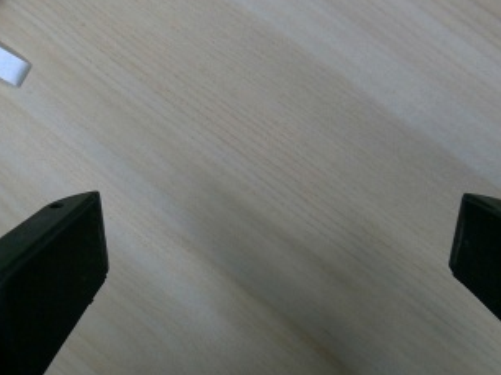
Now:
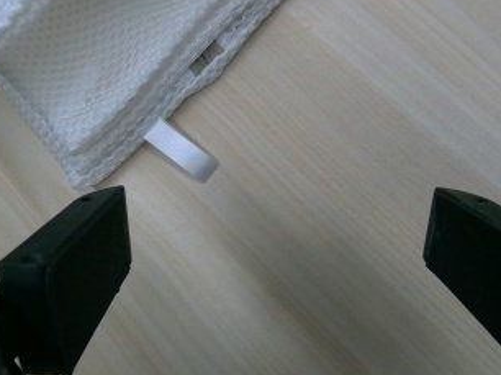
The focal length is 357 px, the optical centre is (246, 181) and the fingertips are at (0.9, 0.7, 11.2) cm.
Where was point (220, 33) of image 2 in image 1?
out of view
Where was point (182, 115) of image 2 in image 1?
out of view
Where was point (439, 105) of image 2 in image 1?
out of view
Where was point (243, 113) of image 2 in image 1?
[50, 10]
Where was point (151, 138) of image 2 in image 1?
out of view
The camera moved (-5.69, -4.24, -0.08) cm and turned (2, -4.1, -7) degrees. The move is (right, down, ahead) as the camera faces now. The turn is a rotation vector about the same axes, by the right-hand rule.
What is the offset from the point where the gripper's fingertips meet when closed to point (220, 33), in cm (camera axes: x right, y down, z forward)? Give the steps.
Same point in image 1: out of view, so can't triangulate
Estimated depth ≈ 14.8 cm
Right of the camera = (x − centre x) × depth ÷ focal length = (220 − 246) × 14.8 ÷ 357 = -1.1 cm
Down from the camera = (y − centre y) × depth ÷ focal length = (33 − 181) × 14.8 ÷ 357 = -6.1 cm
From the fingertips = (right, down, depth) − fingertips = (-1.1, -6.1, 14.8) − (0.9, 0.7, 11.2) = (-2.0, -6.8, 3.6) cm
Between the fingers? no
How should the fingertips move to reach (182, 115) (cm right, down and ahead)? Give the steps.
Same point in image 1: out of view, so can't triangulate
Estimated depth ≈ 15.0 cm
Right of the camera = (x − centre x) × depth ÷ focal length = (182 − 246) × 15.0 ÷ 357 = -2.7 cm
Down from the camera = (y − centre y) × depth ÷ focal length = (115 − 181) × 15.0 ÷ 357 = -2.8 cm
From the fingertips = (right, down, depth) − fingertips = (-2.7, -2.8, 15.0) − (0.9, 0.7, 11.2) = (-3.6, -3.5, 3.8) cm
Between the fingers? no
